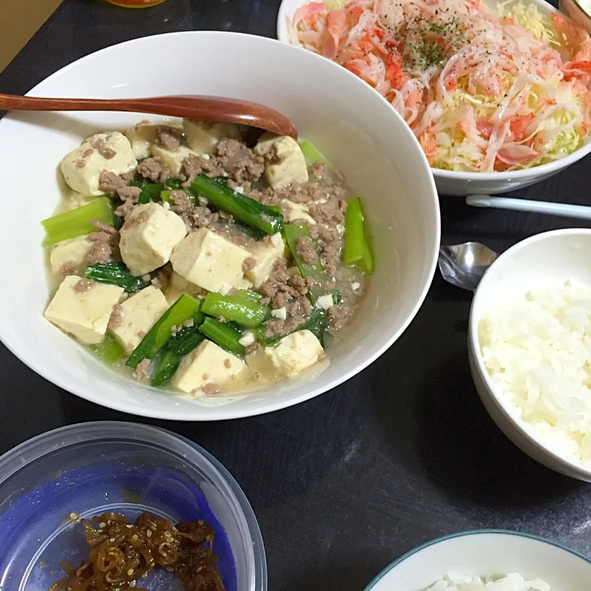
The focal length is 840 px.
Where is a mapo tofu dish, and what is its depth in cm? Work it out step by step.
Location: (205, 255)
Endpoints: (45, 241), (372, 270)
Span in the image = √((372 − 45)² + (270 − 241)²) = 328 px
True span ≈ 16.1 cm
Distance = focal length × true span ÷ span in the image = 840 × 16.1 ÷ 328 = 41.2 cm
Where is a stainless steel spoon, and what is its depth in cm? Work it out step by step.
Location: (465, 263)
Endpoints: (439, 269), (498, 255)
Span in the image = √((498 − 439)² + (269 − 255)²) = 61 px
True span ≈ 3.2 cm
Distance = focal length × true span ÷ span in the image = 840 × 3.2 ÷ 61 = 44.1 cm
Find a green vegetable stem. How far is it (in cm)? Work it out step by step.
Location: (239, 205)
Endpoints: (193, 180), (281, 227)
Span in the image = √((281 − 193)² + (227 − 180)²) = 100 px
True span ≈ 5.0 cm
Distance = focal length × true span ÷ span in the image = 840 × 5.0 ÷ 100 = 42.0 cm
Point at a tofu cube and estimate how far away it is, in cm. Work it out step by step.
Location: (83, 308)
Endpoints: (45, 317), (120, 298)
Span in the image = √((120 − 45)² + (317 − 298)²) = 77 px
True span ≈ 3.6 cm
Distance = focal length × true span ÷ span in the image = 840 × 3.6 ÷ 77 = 39.3 cm
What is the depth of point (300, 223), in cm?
42.4
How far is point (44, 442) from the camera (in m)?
0.39
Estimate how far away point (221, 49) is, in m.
0.42
